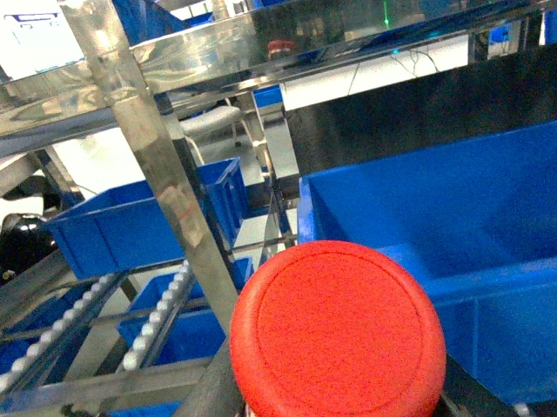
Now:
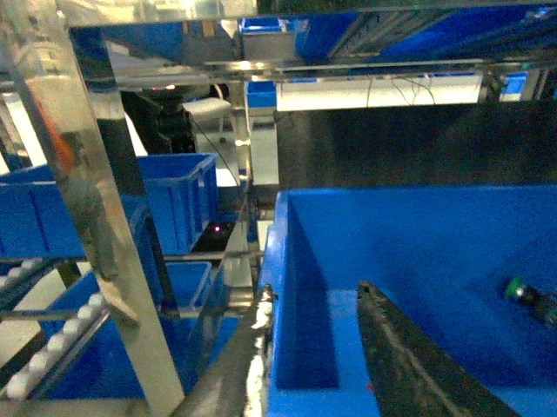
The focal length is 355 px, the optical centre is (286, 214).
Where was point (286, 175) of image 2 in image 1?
[304, 163]
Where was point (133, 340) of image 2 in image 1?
[216, 300]
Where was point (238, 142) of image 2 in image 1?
[255, 143]
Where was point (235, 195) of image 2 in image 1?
[262, 190]
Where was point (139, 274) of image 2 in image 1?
[214, 249]
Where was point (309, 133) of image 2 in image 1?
[315, 124]
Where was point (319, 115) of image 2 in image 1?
[321, 107]
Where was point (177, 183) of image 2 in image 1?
[213, 188]
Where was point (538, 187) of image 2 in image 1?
[521, 130]
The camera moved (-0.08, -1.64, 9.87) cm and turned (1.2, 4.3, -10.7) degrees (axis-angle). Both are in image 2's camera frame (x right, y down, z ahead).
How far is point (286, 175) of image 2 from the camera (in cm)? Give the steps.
Same point in image 1: (304, 163)
Lens distortion: small
Without the rotation = (304, 163) rotated by (-1.2, -4.3, 10.7) degrees = (286, 172)
Shift in y = 172 - 175 = -3 px, too small to triangulate
Estimated depth ≈ 50.2 cm
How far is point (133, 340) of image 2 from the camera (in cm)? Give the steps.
Same point in image 1: (216, 300)
Lens distortion: small
Without the rotation = (216, 300) rotated by (-1.2, -4.3, 10.7) degrees = (172, 292)
Shift in y = 292 - 340 = -48 px
Pixels from centre = 292 - 214 = 78 px
Depth = (focal length · move down - pixels from centre · move ahead) / shift = (355 · (-1.64) - 78 · 9.87) / (-48) = (-582.2 - 769.86) / (-48) = -1352.06 / (-48) = 28.2 cm
